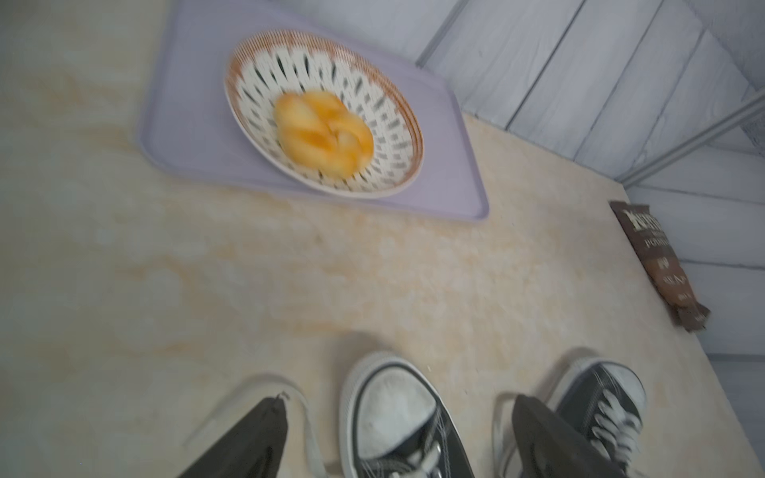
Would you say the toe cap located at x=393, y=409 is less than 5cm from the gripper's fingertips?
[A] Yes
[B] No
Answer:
[B] No
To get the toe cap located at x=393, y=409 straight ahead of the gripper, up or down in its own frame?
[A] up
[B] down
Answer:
[B] down
